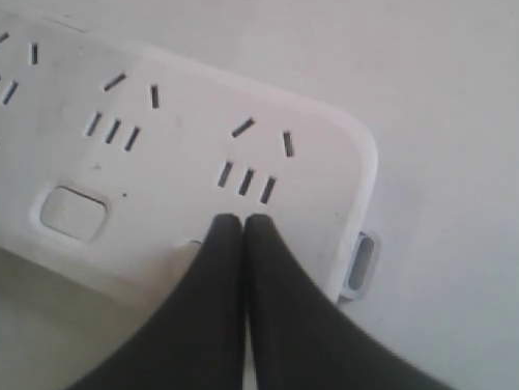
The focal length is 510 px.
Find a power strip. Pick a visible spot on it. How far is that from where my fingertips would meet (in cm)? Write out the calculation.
Where the fingertips would meet: pixel (230, 275), depth ≈ 12.0 cm
Power strip: pixel (83, 152), depth ≈ 13.0 cm
Ahead = object depth - fingertip depth = 13.0 - 12.0 = 1.0 cm
Right of the fingertips ≈ -3.8 cm
Down from the fingertips ≈ -2.9 cm
Straight-line distance = √(ahead² + right² + down²) = √(1.0² + (-3.8)² + (-2.9)²) = 4.9 cm
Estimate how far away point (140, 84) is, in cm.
13.6
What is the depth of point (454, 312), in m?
0.143
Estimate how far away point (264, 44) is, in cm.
17.3
